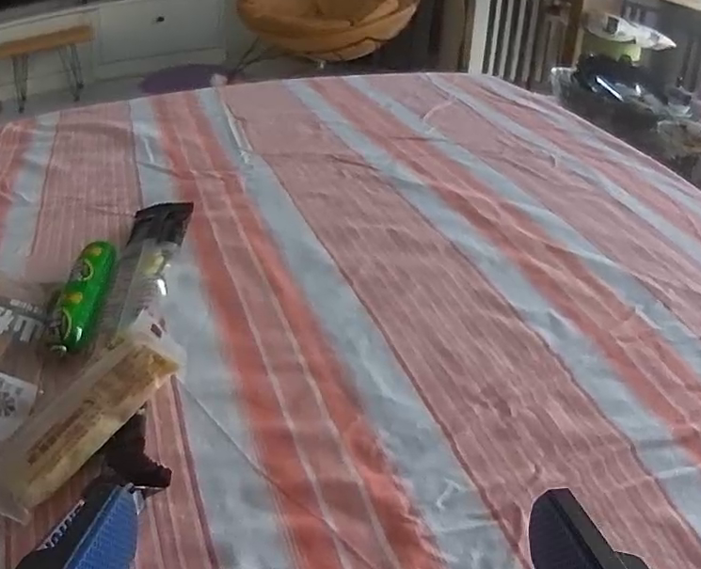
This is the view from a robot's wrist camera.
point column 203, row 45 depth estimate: 8.7 ft.
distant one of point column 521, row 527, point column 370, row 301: Point column 370, row 301.
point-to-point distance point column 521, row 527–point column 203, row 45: 9.4 ft.
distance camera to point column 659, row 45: 5.7 ft.
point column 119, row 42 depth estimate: 8.1 ft.
